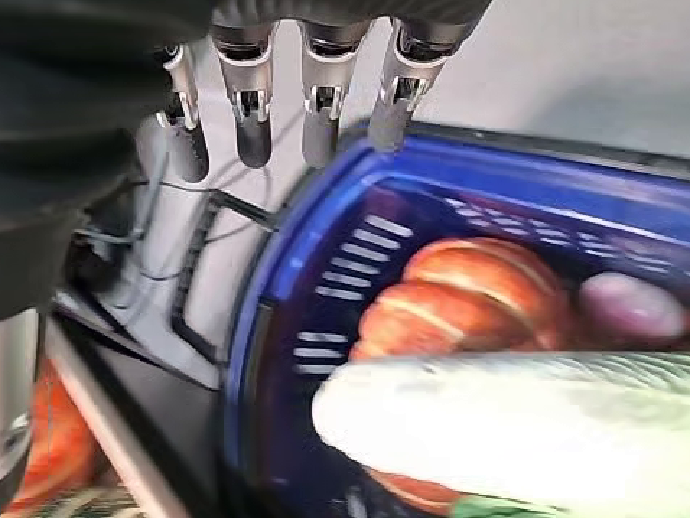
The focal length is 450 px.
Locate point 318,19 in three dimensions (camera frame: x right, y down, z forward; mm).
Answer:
(-5, -45, 88)

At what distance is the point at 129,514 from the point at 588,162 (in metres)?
0.339

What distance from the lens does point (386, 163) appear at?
0.340m

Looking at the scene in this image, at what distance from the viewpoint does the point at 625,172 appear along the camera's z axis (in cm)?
27.4

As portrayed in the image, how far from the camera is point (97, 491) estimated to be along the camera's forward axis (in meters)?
0.280

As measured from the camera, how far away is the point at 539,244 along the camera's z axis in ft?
1.115

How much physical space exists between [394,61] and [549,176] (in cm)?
18.2

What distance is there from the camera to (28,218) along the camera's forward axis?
0.047 metres

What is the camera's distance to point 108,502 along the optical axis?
0.270 meters

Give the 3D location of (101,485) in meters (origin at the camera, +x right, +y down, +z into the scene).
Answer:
(-0.162, 0.151, 0.284)

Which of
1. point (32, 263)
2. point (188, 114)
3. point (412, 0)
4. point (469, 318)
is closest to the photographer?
point (32, 263)

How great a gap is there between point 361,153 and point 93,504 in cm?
30.0

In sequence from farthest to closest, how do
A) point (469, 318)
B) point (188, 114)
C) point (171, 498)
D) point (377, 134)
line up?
point (469, 318) → point (171, 498) → point (377, 134) → point (188, 114)

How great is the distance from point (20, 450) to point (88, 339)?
0.372 metres

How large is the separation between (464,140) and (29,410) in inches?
11.62

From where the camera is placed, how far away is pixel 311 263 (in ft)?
1.204

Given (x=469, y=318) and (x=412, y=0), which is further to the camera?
(x=469, y=318)

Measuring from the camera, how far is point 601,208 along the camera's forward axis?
0.282m

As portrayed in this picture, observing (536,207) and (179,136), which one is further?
(536,207)

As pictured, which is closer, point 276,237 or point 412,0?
point 412,0

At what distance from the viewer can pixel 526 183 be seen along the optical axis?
0.297 meters

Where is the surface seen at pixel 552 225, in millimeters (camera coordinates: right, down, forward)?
(129, -21, 314)

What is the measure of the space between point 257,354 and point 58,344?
16.6cm
